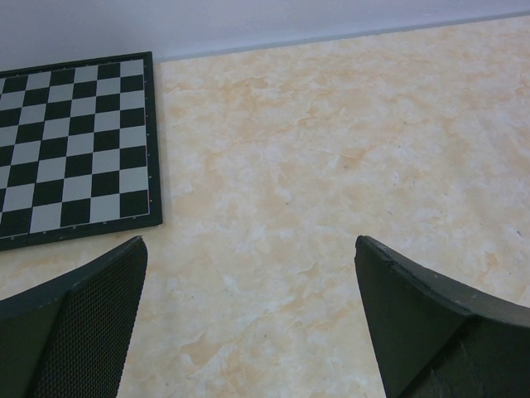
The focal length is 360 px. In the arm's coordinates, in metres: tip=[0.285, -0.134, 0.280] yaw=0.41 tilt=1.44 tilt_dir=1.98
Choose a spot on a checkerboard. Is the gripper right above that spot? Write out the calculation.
Checkerboard: at (39, 170)
Spot straight below the gripper: (252, 355)
Gap right in the picture ≈ -0.279 m
Gap up in the picture ≈ 0.221 m
Picture right, in the arm's axes = (cos(yaw), sin(yaw)) = (cos(0.41), sin(0.41)) = (0.917, 0.399)
Picture up, in the arm's axes = (-sin(yaw), cos(yaw)) = (-0.399, 0.917)
Move = gap right × picture right + gap up × picture up = -0.279 × (0.917, 0.399) + 0.221 × (-0.399, 0.917) = (-0.344, 0.091) m
Goal = tip + move = (0.285, -0.134) + (-0.344, 0.091) = (-0.059, -0.043) m
Distance to move = √((-0.344)² + 0.091²) = 0.356 m
Lined up (within 0.02 m)? 0.356 ≥ 0.02, so no
